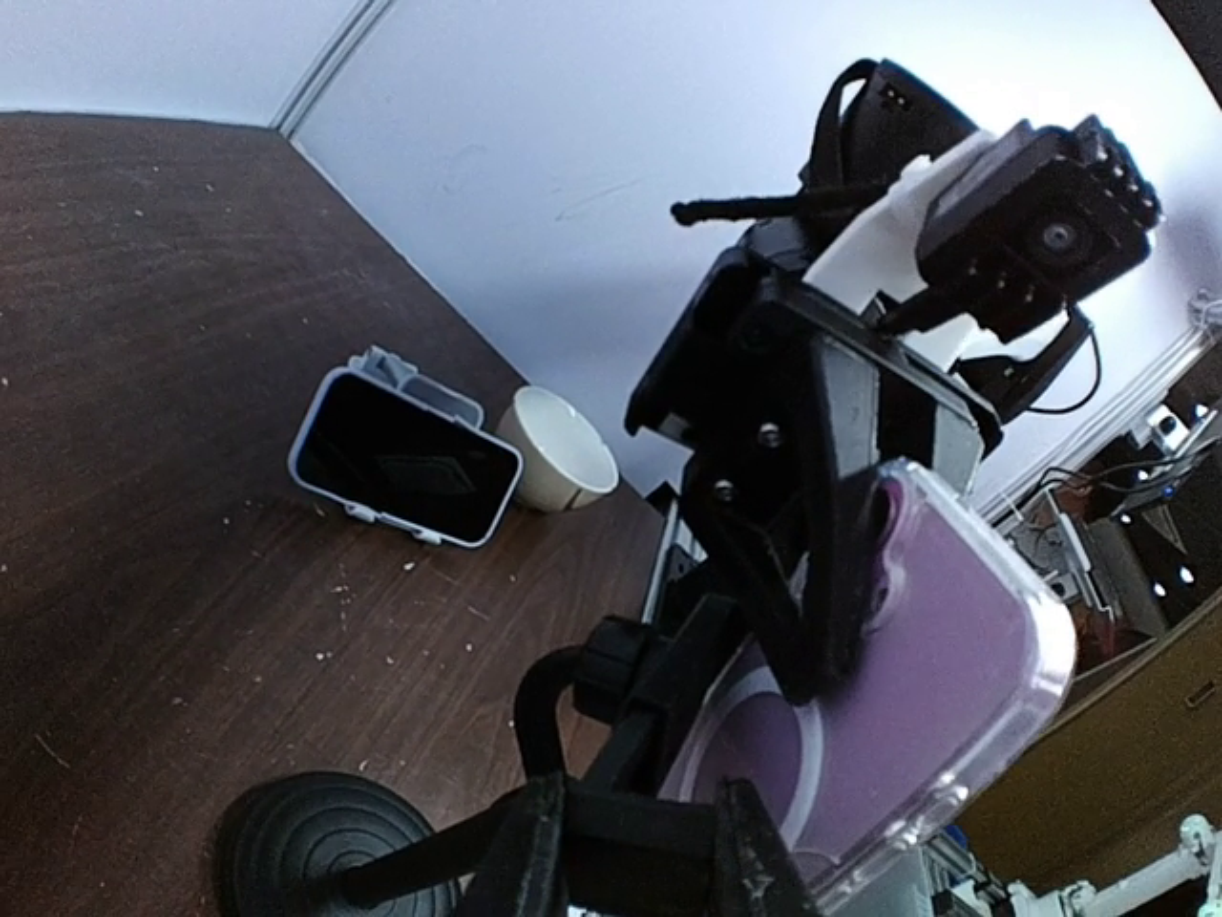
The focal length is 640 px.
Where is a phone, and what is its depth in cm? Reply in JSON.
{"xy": [405, 467], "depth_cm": 38.2}
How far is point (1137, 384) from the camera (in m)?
0.647
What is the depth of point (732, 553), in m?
0.158
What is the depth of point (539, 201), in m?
0.703
